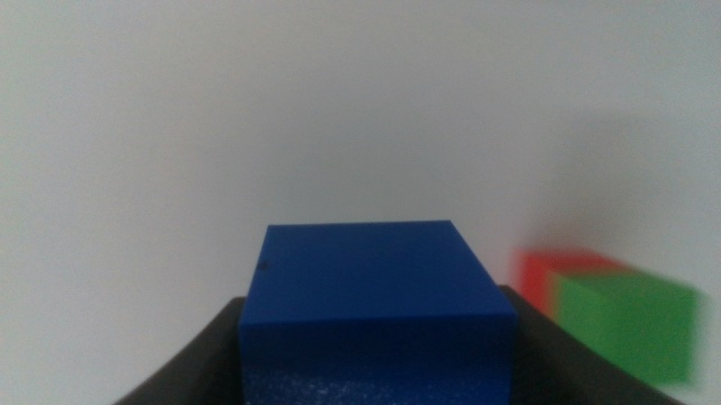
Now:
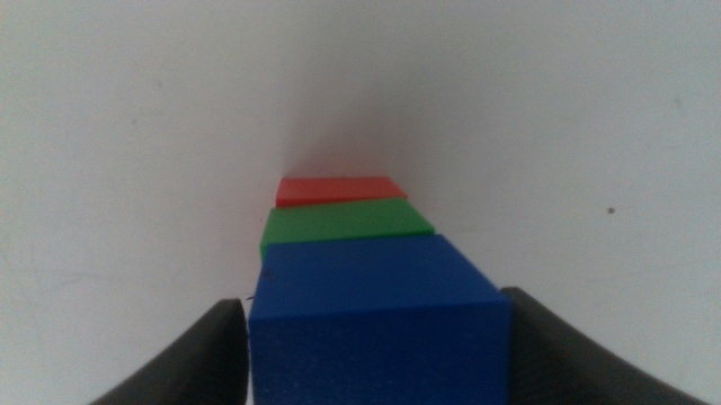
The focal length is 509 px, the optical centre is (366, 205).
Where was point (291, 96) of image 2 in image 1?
[533, 189]
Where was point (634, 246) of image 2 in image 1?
out of view
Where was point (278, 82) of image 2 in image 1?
[525, 179]
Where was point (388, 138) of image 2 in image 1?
[596, 220]
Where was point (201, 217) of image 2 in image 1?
hidden
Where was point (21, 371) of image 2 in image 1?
hidden
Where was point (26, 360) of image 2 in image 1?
hidden
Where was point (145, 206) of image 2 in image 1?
hidden
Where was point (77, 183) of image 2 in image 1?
hidden
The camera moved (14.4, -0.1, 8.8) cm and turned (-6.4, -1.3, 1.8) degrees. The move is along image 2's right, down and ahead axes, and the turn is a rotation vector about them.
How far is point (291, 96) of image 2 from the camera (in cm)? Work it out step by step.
Match in image 1: (533, 189)
Lens distortion: small
Corrected for the turn = (533, 189) rotated by (6.4, 1.3, -1.8) degrees = (546, 126)
Parallax in x = 546 − 291 = 255 px
Pixels from centre = 546 − 366 = 180 px
Depth = (focal length × move right − pixels from centre × move ahead) / parallax = (509 × 14.4 − 180 × 8.8) / 255 = (7329.6 − 1584) / 255 = 5745.6 / 255 = 22.5 cm
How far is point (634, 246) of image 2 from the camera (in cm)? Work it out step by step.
Match in image 1: out of view, so can't triangulate
Depth by eye ≈ 25.6 cm
